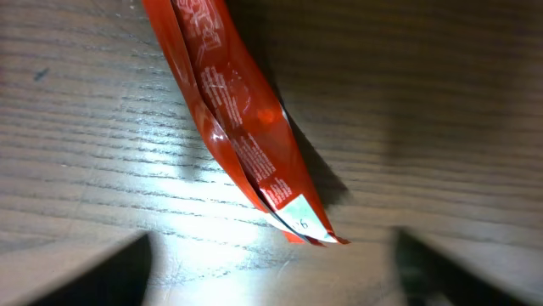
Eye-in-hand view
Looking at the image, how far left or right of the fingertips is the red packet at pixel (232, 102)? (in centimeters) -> Left by 1.2 cm.
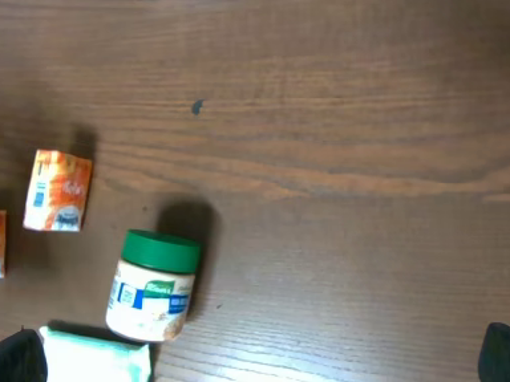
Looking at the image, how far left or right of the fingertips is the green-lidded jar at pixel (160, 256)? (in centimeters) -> Left by 7.8 cm.
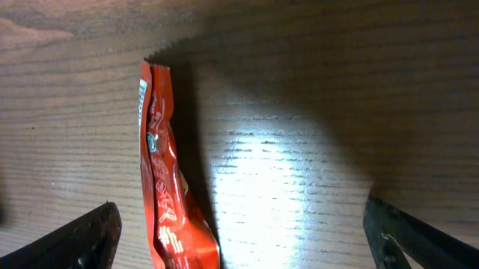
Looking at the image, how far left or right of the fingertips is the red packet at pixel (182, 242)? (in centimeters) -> Left by 2.5 cm.
